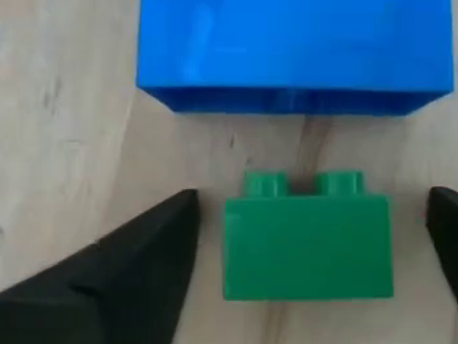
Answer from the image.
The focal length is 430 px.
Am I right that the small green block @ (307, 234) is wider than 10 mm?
yes
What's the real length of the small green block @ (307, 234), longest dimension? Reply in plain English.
33 mm end to end.
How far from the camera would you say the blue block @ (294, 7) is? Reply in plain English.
88 mm or so.
